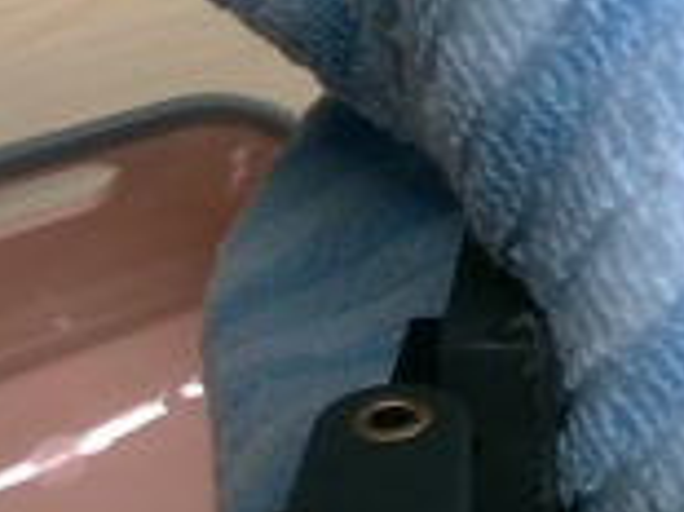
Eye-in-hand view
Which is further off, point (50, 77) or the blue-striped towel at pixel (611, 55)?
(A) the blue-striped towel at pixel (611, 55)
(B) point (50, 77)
B
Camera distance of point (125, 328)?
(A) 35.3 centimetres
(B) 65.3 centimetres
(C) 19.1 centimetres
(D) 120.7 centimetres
A
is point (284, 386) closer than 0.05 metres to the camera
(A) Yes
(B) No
B
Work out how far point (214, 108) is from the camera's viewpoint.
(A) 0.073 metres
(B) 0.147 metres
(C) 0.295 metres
C
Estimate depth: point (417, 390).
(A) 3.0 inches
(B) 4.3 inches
A
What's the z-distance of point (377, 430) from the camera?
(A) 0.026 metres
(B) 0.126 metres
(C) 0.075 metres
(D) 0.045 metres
C
